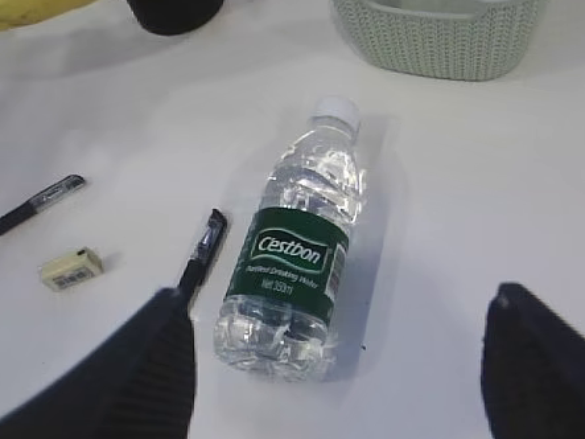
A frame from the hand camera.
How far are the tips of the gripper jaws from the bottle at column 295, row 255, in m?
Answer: 0.23 metres
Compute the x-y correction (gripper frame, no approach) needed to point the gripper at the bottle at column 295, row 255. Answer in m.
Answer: left by 0.02 metres, then down by 0.11 metres
